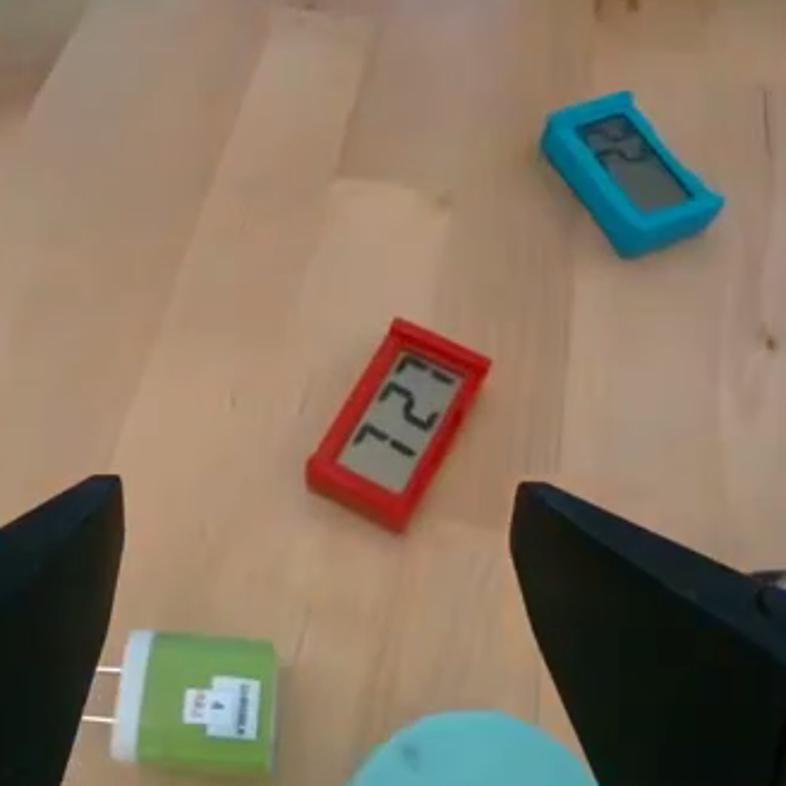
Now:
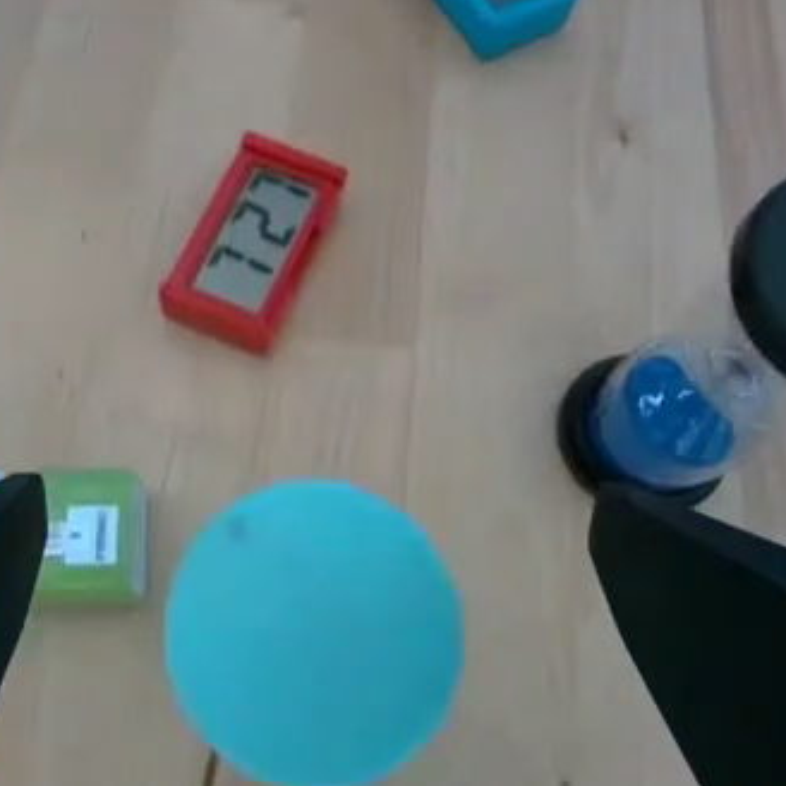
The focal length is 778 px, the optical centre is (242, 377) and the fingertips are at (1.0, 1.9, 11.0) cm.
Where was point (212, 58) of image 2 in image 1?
[362, 242]
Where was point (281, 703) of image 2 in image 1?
out of view
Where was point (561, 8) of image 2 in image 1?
[706, 215]
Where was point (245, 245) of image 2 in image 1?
[389, 426]
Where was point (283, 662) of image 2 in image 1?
out of view
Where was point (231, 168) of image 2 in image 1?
[379, 351]
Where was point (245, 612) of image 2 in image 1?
out of view
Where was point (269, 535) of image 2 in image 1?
[444, 765]
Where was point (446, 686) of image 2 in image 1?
out of view
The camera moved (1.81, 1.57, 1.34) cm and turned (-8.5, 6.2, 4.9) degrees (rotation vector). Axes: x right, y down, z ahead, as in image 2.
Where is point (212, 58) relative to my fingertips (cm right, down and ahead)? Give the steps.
Same point in image 1: (362, 242)
Lens distortion: small
Without the rotation = (362, 242) rotated by (8.5, -6.2, -4.9) degrees = (263, 115)
Parallax in y = 115 − 58 = 57 px
Pixels from centre = 115 − 377 = -262 px
Depth = (focal length × move down − pixels from centre × move ahead) / parallax = (778 × 1.57 − (-262) × 1.34) / 57 = (1221.46 − (-351.08)) / 57 = 1572.54 / 57 = 27.6 cm
Right of the camera = (x − centre x) × depth / focal length = (212 − 242) × 27.6 / 778 = -1.1 cm
Down from the camera = (y − centre y) × depth / focal length = (58 − 377) × 27.6 / 778 = -11.3 cm
Offset = (right, down, depth) − fingertips = (-1.1, -11.3, 27.6) − (1.0, 1.9, 11.0) = (-2.1, -13.2, 16.6) cm
Is that point where the fingertips would close? no
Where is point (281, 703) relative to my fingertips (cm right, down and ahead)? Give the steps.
Same point in image 1: out of view, so can't triangulate
Depth ≈ 10.7 cm
Right of the camera = (x − centre x) × depth / focal length = (281 − 242) × 10.7 / 778 = 0.5 cm
Down from the camera = (y − centre y) × depth / focal length = (703 − 377) × 10.7 / 778 = 4.5 cm
Offset = (right, down, depth) − fingertips = (0.5, 4.5, 10.7) − (1.0, 1.9, 11.0) = (-0.5, 2.6, -0.3) cm
Is that point where the fingertips would close? no
